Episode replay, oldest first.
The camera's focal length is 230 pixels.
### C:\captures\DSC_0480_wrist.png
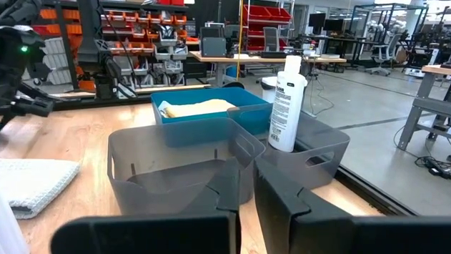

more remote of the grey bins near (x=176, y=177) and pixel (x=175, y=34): pixel (x=175, y=34)
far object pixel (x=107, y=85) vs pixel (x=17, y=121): pixel (x=107, y=85)
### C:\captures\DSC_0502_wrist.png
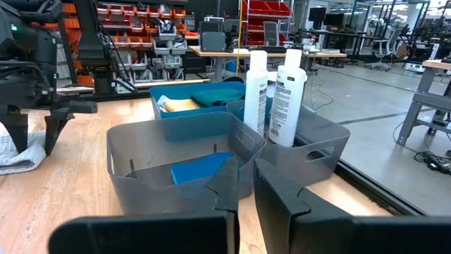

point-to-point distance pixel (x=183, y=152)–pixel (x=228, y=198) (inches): 13.5
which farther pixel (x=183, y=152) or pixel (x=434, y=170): pixel (x=434, y=170)
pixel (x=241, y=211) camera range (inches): 11.9
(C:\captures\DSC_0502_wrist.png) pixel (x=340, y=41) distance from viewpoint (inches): 198.1
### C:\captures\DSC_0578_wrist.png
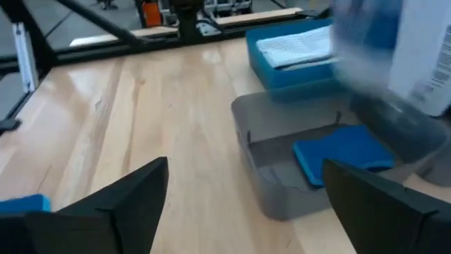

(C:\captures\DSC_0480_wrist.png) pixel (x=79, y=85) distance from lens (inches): 95.5
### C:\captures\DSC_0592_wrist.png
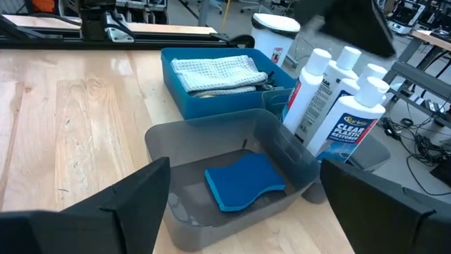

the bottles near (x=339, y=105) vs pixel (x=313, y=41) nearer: bottles near (x=339, y=105)
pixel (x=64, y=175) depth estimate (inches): 11.7
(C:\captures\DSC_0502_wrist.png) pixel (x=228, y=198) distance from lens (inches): 2.6
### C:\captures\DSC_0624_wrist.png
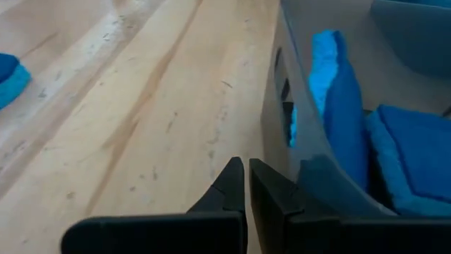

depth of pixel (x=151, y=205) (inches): 5.0
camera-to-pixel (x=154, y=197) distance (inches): 5.2
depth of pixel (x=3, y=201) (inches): 4.8
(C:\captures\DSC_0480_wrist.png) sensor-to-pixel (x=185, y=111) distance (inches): 22.0
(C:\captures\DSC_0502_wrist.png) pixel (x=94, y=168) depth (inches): 14.9
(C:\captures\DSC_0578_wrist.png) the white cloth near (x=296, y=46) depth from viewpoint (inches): 17.3
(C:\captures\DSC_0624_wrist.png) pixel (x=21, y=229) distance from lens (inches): 4.4
